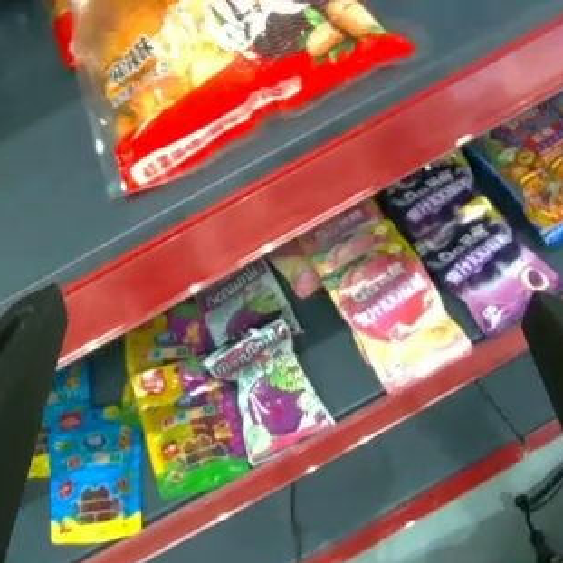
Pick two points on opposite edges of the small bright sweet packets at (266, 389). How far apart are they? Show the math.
Real size ~ 13.4 cm
Edges: (242, 341), (293, 443)
Size in the image = sqrt((293 - 242)**2 + (443 - 341)**2) = 114 px
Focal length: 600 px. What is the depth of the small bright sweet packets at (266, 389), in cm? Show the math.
Distance = focal length * real size / size in the image = 600 * 13.4 / 114 = 70.5 cm
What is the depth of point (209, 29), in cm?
30.8
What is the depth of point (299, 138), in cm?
32.2
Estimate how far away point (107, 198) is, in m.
0.341
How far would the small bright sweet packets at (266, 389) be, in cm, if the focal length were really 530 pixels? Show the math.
Distance = focal length * real size / size in the image = 530 * 13.4 / 114 = 62.3 cm
